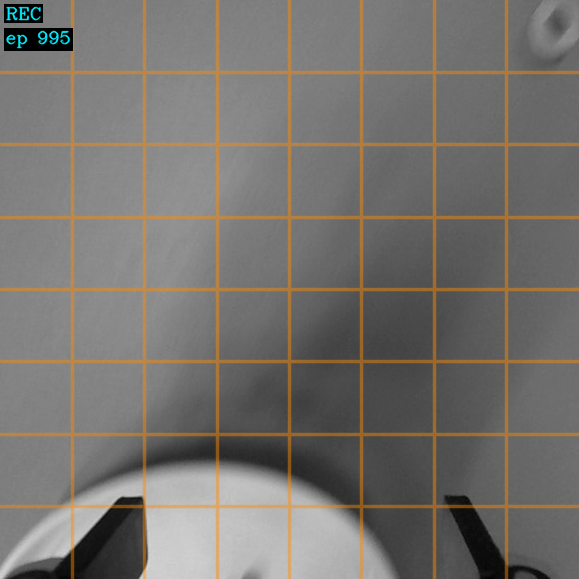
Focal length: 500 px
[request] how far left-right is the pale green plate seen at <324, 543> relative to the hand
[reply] right: 0.9 cm
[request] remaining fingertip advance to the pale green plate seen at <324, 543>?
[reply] 7.4 cm
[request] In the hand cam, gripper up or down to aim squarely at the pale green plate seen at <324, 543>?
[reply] down
